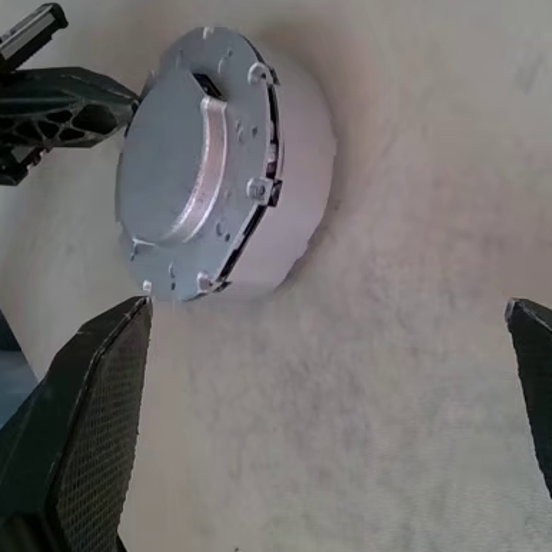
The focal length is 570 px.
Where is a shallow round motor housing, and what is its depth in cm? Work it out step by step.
Position in the image: (230, 148)
Edge pixels: (192, 297), (258, 48)
Size in the image = √((258 - 192)² + (297 - 48)²) = 258 px
Physical size ≈ 7.9 cm
Distance = focal length × physical size / size in the image = 570 × 7.9 / 258 = 17.5 cm
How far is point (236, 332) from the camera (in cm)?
20.8
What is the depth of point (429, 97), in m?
0.159
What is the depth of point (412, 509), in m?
0.150
